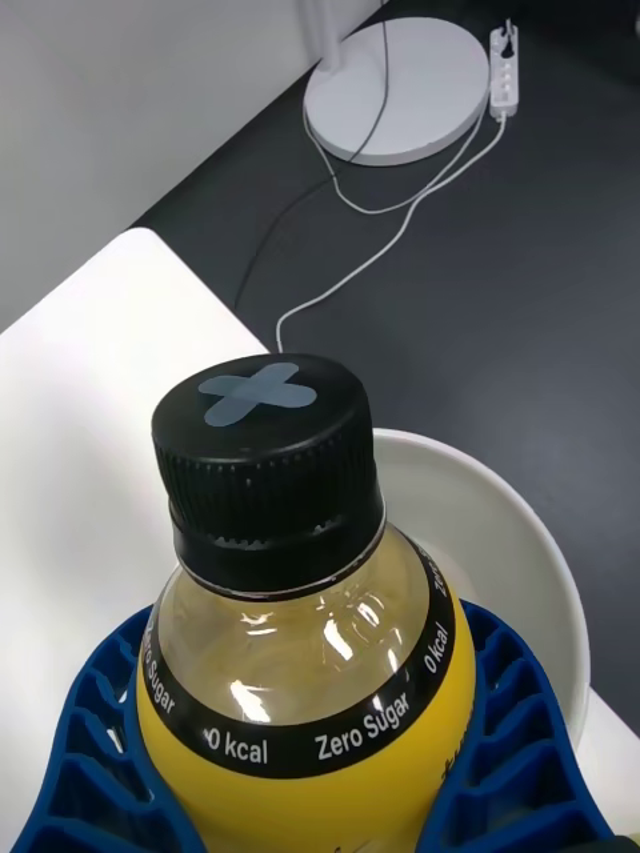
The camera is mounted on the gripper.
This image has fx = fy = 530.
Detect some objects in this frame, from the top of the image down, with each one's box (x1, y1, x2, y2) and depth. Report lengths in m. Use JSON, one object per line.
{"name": "white round lamp base", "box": [304, 17, 489, 165], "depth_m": 1.583}
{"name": "white power strip", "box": [489, 20, 519, 120], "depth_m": 1.575}

